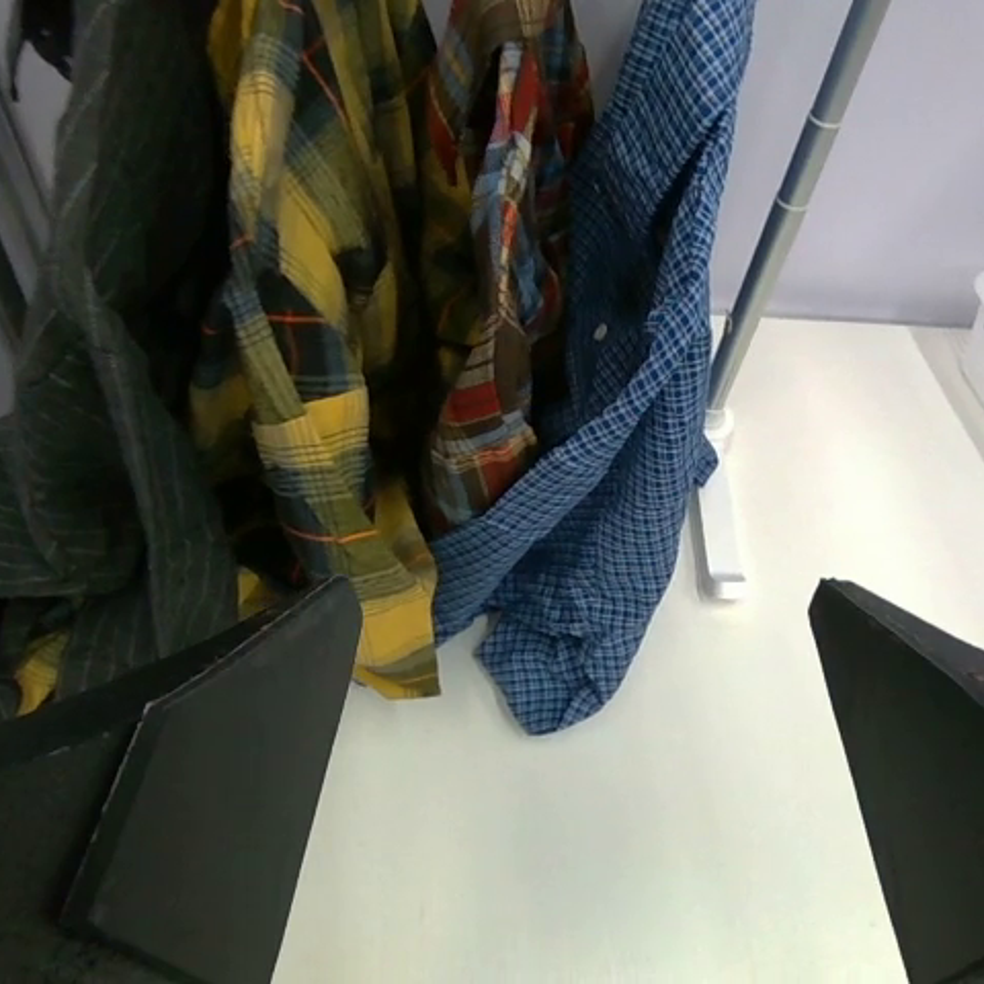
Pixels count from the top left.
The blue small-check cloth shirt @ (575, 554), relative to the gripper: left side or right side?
Left, that's it.

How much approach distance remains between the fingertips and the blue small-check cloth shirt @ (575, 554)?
213 millimetres along the approach axis.

